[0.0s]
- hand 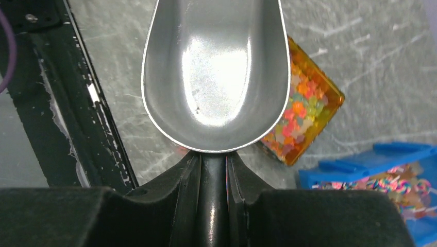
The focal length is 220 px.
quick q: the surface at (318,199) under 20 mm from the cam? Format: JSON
{"estimate": false}
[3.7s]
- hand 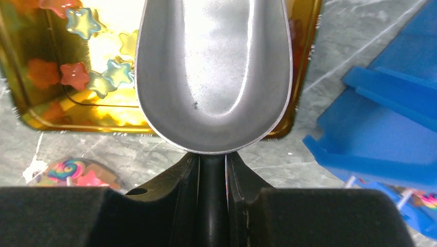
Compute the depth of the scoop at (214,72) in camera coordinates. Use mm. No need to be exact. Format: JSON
{"estimate_mm": 147}
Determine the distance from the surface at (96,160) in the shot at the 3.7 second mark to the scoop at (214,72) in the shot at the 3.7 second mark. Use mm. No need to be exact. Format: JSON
{"estimate_mm": 145}
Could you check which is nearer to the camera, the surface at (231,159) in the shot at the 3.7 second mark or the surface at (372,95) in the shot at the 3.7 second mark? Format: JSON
{"estimate": "surface at (231,159) in the shot at the 3.7 second mark"}
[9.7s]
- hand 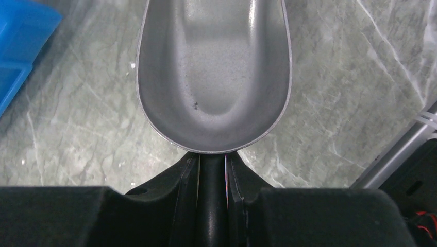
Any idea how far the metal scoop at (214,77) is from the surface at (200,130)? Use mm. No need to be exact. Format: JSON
{"estimate_mm": 36}
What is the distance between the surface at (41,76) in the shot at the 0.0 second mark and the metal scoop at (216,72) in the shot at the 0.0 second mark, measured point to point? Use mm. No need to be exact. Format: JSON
{"estimate_mm": 348}
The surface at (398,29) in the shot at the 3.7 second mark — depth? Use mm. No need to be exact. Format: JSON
{"estimate_mm": 177}
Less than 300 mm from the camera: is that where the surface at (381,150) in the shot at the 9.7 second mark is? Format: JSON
{"estimate": true}
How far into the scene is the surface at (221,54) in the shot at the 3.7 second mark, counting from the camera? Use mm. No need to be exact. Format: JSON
{"estimate_mm": 147}
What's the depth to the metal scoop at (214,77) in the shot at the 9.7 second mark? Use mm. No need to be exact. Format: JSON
{"estimate_mm": 146}
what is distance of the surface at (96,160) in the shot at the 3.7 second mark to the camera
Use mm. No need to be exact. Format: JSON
{"estimate_mm": 209}
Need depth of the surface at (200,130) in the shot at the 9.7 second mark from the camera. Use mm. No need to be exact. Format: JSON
{"estimate_mm": 138}
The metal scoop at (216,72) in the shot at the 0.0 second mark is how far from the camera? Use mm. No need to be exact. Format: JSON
{"estimate_mm": 147}
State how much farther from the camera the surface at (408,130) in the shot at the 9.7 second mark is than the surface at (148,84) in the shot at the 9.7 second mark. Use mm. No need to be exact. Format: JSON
{"estimate_mm": 62}
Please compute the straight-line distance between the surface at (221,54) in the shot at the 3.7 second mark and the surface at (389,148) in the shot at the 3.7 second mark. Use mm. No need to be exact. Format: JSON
{"estimate_mm": 115}
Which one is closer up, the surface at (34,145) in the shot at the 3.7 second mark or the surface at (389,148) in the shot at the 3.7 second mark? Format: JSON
{"estimate": "surface at (389,148) in the shot at the 3.7 second mark"}
